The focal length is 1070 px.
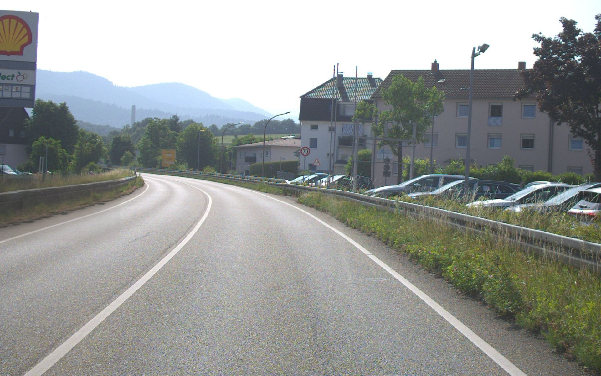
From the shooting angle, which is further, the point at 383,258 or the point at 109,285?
the point at 383,258

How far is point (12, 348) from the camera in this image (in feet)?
29.7

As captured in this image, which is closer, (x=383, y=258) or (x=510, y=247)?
(x=510, y=247)

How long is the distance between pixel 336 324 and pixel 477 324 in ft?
4.64

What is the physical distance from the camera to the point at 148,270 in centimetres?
1598

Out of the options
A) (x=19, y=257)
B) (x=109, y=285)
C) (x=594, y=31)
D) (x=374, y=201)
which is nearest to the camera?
(x=109, y=285)

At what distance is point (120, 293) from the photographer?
13030 millimetres

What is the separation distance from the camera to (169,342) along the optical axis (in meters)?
9.48

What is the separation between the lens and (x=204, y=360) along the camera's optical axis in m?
8.60

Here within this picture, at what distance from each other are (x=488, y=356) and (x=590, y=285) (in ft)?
5.23

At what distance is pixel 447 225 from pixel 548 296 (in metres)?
7.36

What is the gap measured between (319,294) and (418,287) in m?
1.60

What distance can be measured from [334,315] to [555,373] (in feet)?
11.3

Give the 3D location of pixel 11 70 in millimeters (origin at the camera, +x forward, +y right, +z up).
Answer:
(38387, -10274, 4023)

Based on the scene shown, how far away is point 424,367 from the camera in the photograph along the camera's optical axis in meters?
8.48

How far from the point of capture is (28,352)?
8900 millimetres

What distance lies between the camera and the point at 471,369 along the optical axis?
8.39m

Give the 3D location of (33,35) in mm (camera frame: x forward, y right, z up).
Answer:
(38465, -9493, 5274)

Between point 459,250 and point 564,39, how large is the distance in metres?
37.3

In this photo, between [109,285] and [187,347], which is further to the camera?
[109,285]

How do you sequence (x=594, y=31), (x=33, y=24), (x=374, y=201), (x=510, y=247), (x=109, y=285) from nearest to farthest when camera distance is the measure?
(x=510, y=247)
(x=109, y=285)
(x=374, y=201)
(x=33, y=24)
(x=594, y=31)

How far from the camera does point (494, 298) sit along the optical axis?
11.7m

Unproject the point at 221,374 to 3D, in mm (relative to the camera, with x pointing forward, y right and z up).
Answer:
(8082, -581, -1420)
